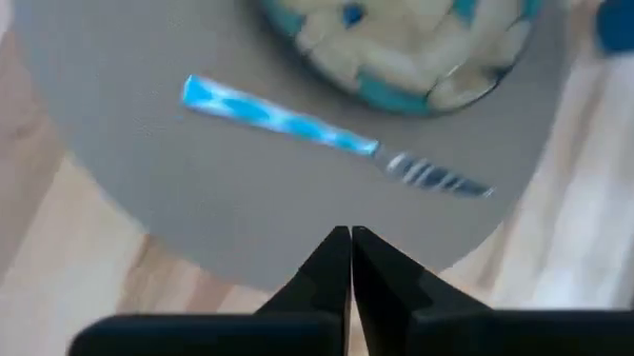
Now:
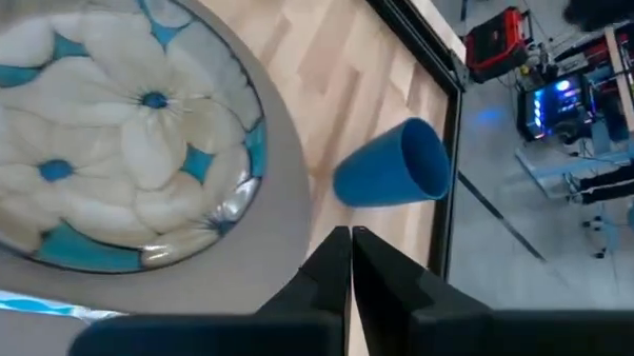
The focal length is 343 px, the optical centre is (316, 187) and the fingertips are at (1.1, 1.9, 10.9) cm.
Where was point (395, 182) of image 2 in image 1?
out of view
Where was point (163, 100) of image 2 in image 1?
out of view
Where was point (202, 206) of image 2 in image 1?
[471, 53]
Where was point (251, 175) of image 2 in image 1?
[520, 16]
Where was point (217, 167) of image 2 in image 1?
[486, 6]
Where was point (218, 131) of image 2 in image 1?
out of view
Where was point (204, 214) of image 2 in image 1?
[475, 61]
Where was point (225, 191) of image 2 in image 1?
[493, 35]
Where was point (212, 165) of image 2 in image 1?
[480, 3]
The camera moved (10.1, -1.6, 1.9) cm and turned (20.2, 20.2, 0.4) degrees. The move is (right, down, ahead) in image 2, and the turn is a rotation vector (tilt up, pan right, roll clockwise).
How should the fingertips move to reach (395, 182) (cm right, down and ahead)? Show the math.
Match in image 1: out of view, so can't triangulate
Depth ≈ 31.4 cm
Right of the camera = (x - centre x) × depth / focal length = (395 - 316) × 31.4 / 343 = 7.2 cm
Down from the camera = (y - centre y) × depth / focal length = (182 - 187) × 31.4 / 343 = -0.5 cm
From the fingertips = (right, down, depth) - fingertips = (7.2, -0.5, 31.4) - (1.1, 1.9, 10.9) = (6.1, -2.4, 20.5) cm
Would the fingertips close on that exact spot? no
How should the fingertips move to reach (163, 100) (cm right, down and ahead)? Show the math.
Match in image 1: out of view, so can't triangulate
Depth ≈ 26.3 cm
Right of the camera = (x - centre x) × depth / focal length = (163 - 316) × 26.3 / 343 = -11.7 cm
Down from the camera = (y - centre y) × depth / focal length = (100 - 187) × 26.3 / 343 = -6.7 cm
From the fingertips = (right, down, depth) - fingertips = (-11.7, -6.7, 26.3) - (1.1, 1.9, 10.9) = (-12.8, -8.6, 15.4) cm
Would the fingertips close on that exact spot? no
